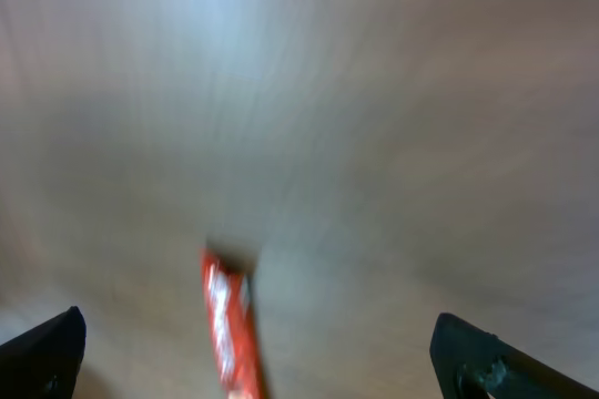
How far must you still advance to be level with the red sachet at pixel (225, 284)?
9 cm
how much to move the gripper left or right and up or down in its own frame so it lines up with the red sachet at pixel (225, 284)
2 cm left, 6 cm down
